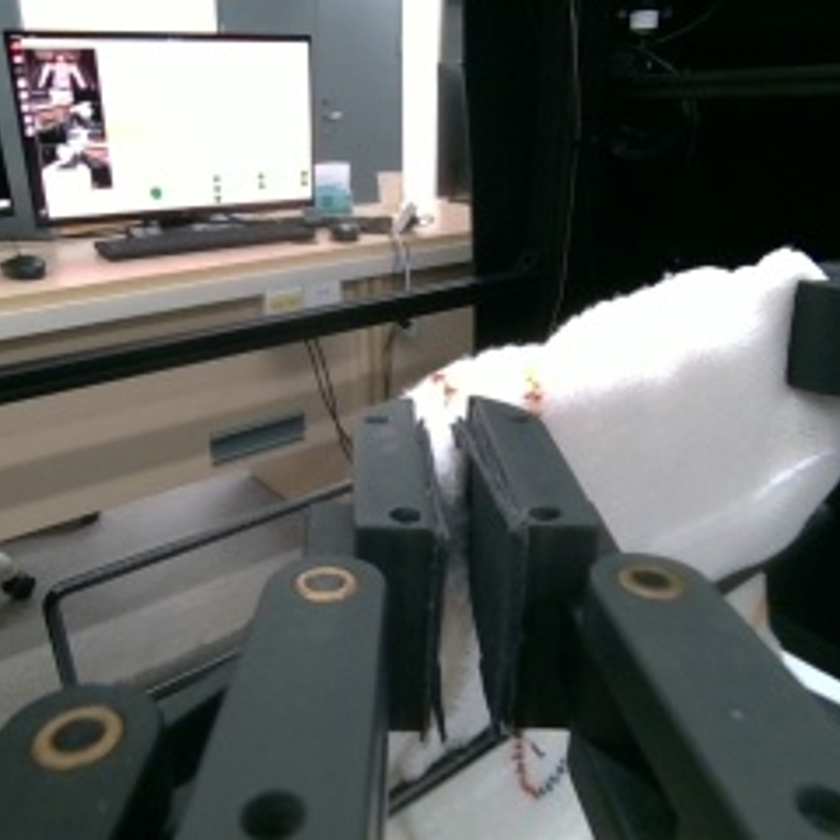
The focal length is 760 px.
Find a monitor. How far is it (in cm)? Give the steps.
Location: (166, 124)
Edge pixels: (19, 129), (313, 129)
Apparent size = 313 - 19 = 294 px
Physical size ~ 60.2 cm
Depth = focal length * physical size / apparent size = 760 * 60.2 / 294 = 155.6 cm
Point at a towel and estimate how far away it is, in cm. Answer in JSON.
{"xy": [708, 449], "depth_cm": 16.4}
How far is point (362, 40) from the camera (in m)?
4.668
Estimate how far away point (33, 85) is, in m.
1.413
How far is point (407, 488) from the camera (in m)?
0.073
